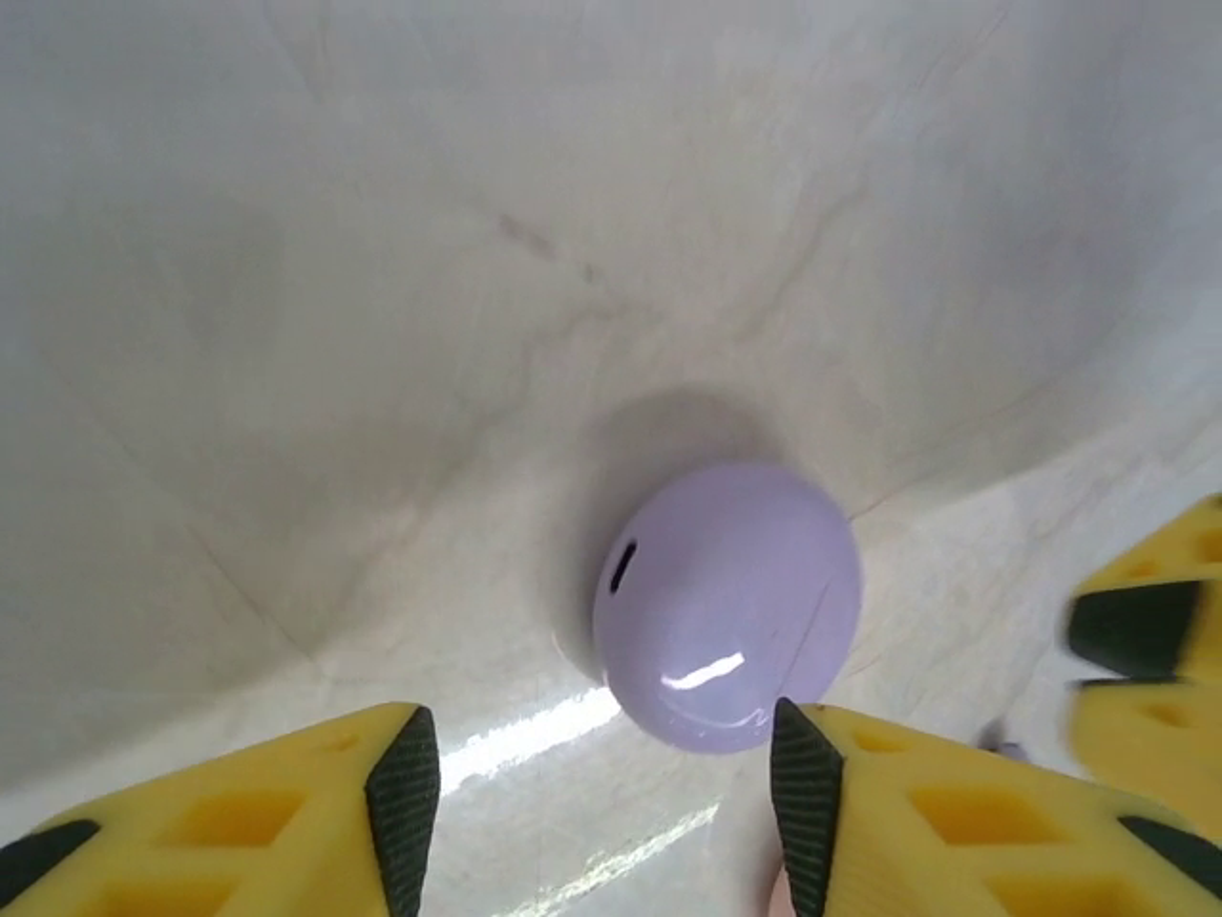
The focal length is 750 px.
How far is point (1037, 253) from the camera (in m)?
0.168
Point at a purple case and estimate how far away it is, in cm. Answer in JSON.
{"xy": [728, 604], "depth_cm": 11.7}
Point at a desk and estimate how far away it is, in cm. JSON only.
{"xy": [287, 289], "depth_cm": 9.3}
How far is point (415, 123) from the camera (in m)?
0.097
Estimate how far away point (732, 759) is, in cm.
15.0
